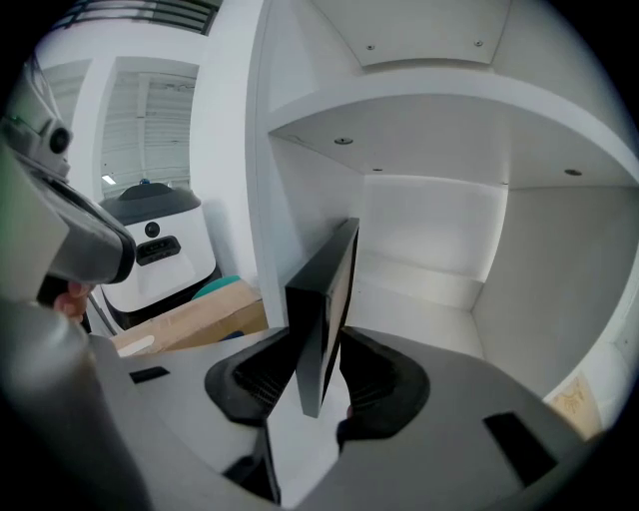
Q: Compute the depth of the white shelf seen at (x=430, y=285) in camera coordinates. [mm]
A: 255 mm
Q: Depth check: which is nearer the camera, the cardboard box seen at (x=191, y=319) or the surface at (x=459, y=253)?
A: the surface at (x=459, y=253)
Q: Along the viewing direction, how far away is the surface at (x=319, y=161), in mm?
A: 140 mm
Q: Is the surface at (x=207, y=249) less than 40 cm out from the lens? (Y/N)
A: N
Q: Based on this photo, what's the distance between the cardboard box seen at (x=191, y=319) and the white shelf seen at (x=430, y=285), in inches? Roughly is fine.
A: 23 in
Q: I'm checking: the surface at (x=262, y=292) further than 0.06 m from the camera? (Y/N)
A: Y
